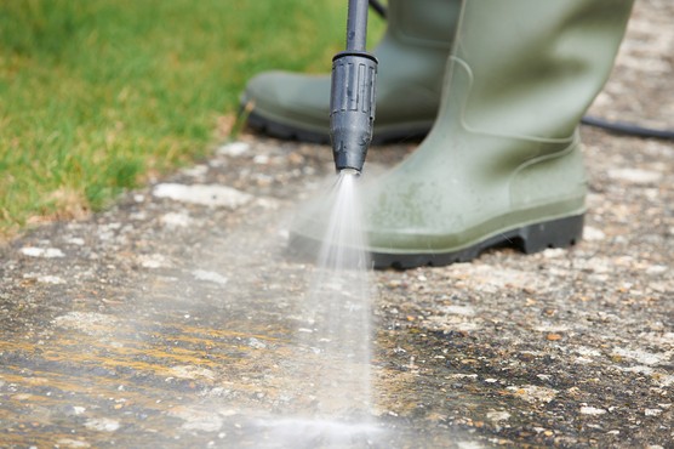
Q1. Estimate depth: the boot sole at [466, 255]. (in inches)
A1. 59.1 inches from the camera.

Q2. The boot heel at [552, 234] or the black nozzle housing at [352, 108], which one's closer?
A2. It's the black nozzle housing.

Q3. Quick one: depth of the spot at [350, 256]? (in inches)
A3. Depth: 57.9 inches.

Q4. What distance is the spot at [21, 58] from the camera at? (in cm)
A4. I'd estimate 195.3 centimetres.

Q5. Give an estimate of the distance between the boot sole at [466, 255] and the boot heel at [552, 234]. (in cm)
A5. Roughly 11.1 centimetres.

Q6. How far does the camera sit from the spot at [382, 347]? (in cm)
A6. 129.4 centimetres or so.

